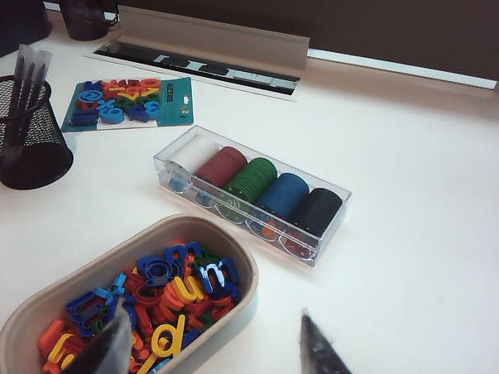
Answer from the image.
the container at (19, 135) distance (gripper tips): 38 centimeters
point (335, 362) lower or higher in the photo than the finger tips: lower
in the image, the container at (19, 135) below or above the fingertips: above
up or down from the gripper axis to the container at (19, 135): down
